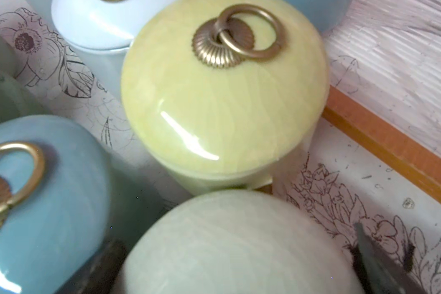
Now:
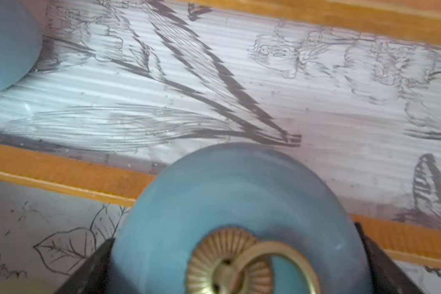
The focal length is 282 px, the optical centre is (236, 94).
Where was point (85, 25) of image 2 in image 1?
out of view
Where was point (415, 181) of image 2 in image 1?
out of view
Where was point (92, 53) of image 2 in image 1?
out of view
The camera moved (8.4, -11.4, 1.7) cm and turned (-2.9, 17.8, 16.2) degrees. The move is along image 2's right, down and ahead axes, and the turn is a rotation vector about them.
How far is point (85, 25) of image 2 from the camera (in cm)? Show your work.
Same point in image 1: out of view, so can't triangulate
Depth by eye ≈ 26.0 cm
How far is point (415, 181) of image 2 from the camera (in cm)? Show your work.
Same point in image 1: out of view, so can't triangulate
Depth by eye ≈ 21.3 cm
